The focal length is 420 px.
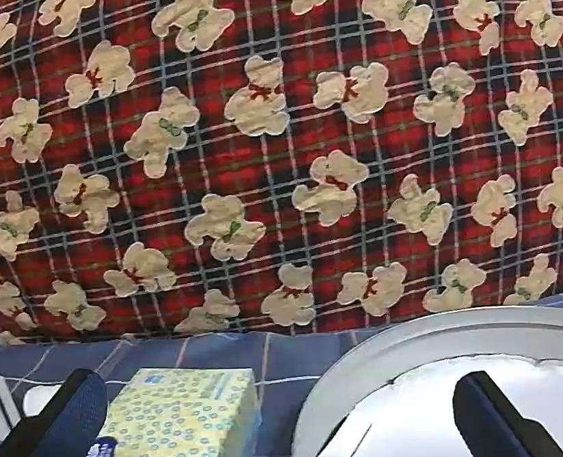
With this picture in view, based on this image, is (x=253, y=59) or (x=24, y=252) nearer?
(x=253, y=59)

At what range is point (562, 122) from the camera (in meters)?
0.39

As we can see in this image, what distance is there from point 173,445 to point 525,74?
47.6 centimetres

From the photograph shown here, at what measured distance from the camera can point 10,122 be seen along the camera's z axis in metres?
0.37

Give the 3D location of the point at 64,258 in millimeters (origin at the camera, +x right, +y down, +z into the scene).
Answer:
(-236, 31, 414)

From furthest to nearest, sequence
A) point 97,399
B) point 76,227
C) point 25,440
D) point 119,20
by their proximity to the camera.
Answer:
point 76,227 > point 119,20 > point 97,399 > point 25,440

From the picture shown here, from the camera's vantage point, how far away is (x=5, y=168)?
38.2cm

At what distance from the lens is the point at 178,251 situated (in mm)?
416

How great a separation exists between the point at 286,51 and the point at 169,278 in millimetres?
255

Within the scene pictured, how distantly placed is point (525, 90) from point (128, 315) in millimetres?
508

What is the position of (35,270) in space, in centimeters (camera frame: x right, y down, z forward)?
(-28.0, 4.4, 41.8)

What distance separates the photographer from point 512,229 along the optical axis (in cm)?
42.6

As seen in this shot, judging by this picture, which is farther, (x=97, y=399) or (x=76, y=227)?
(x=76, y=227)

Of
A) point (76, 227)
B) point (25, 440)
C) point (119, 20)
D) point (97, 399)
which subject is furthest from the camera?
point (76, 227)

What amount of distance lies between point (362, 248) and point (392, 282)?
2.12 inches

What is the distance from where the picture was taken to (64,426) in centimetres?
8.1

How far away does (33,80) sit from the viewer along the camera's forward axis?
1.198ft

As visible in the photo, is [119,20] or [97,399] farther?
[119,20]

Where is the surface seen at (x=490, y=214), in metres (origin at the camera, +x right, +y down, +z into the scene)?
(0.229, -0.018, 0.423)

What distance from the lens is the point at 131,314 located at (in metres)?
0.44

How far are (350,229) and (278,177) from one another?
8.9 centimetres

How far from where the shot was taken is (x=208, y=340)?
1.416 feet

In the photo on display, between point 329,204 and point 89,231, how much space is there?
0.25m
